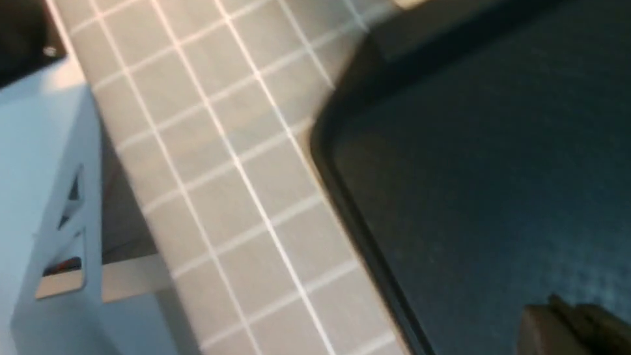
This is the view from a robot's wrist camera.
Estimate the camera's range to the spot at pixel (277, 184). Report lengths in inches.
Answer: Estimated at 15in.
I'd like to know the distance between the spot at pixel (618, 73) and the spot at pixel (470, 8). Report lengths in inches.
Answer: Estimated: 4in.
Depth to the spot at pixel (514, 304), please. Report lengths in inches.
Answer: It's about 13in away.
